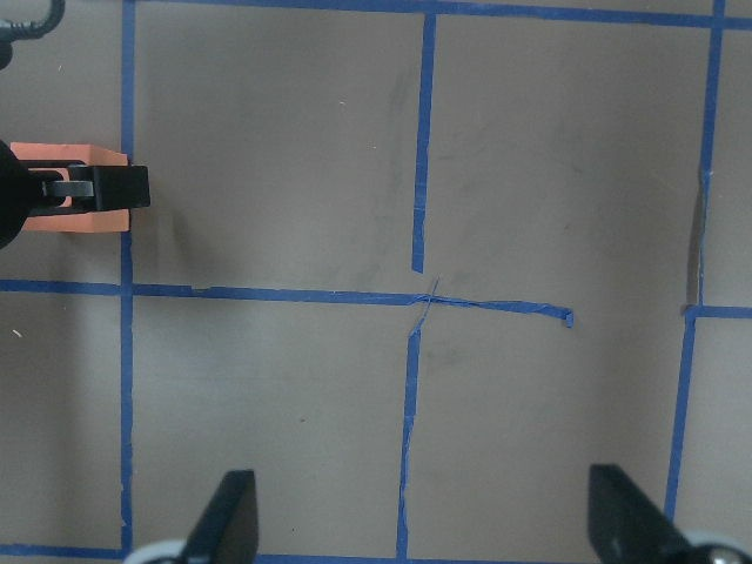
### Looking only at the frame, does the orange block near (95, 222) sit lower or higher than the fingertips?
higher

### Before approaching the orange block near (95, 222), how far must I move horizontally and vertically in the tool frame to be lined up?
0.220 metres left; 0.077 metres up

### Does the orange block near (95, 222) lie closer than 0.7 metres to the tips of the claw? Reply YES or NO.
YES

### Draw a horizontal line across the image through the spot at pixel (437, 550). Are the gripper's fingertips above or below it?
above

